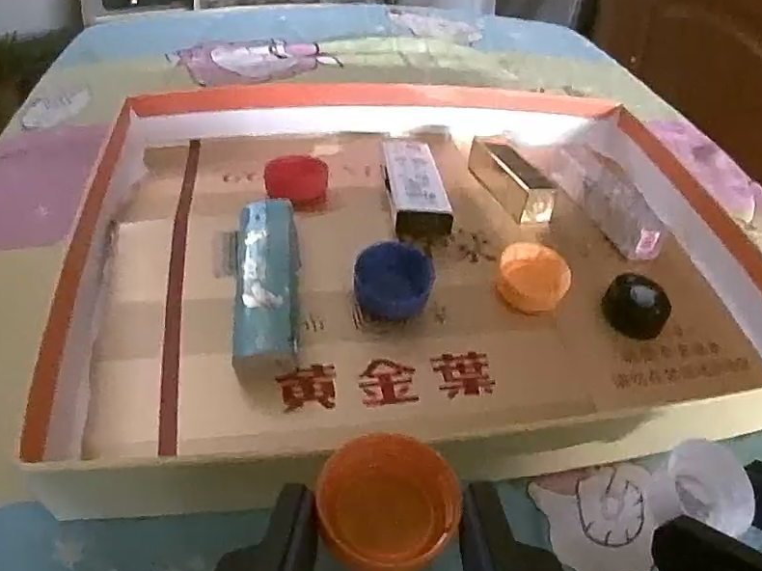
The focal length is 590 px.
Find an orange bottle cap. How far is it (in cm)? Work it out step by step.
Pixel: (387, 523)
Edge pixels: (318, 516), (460, 496)
Span in the image = √((460 − 318)² + (516 − 496)²) = 143 px
Real span ≈ 2.9 cm
Distance from the camera = focal length × real span / span in the image = 590 × 2.9 / 143 = 12.0 cm
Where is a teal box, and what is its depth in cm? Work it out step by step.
Pixel: (263, 290)
Edge pixels: (236, 287), (298, 287)
Span in the image = 298 − 236 = 62 px
Real span ≈ 2.3 cm
Distance from the camera = focal length × real span / span in the image = 590 × 2.3 / 62 = 21.9 cm
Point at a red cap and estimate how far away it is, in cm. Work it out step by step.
Pixel: (295, 176)
Edge pixels: (263, 182), (328, 182)
Span in the image = 328 − 263 = 65 px
Real span ≈ 3.0 cm
Distance from the camera = focal length × real span / span in the image = 590 × 3.0 / 65 = 27.2 cm
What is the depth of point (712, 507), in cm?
13.7
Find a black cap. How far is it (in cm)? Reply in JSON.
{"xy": [635, 306], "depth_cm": 22.9}
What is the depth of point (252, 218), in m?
0.231
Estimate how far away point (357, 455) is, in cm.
12.1
